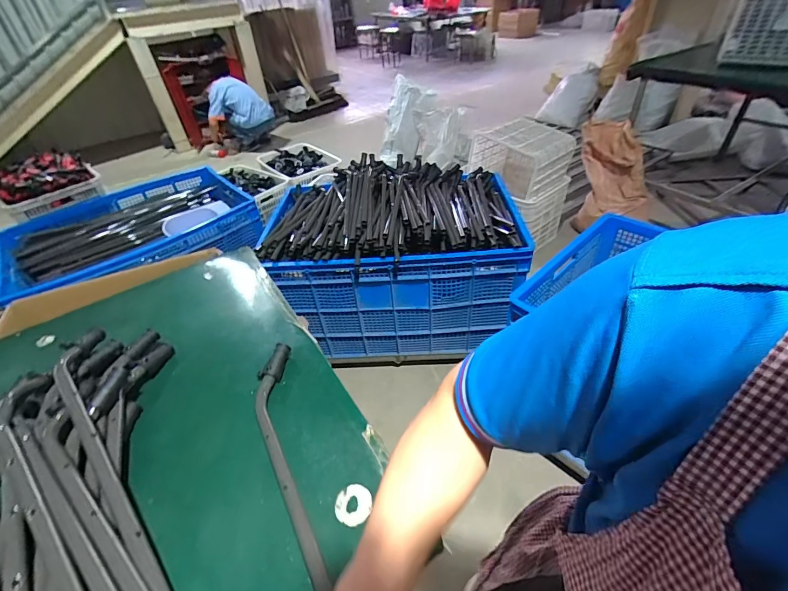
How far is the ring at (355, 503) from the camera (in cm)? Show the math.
Endpoints: (353, 483), (353, 527)
Actual span ≈ 5.5 cm
Span in pixels = 527 - 483 = 44 px
Focal length ≈ 380 px
Depth = focal length · actual span / span in pixels = 380 · 5.5 / 44 = 47.5 cm
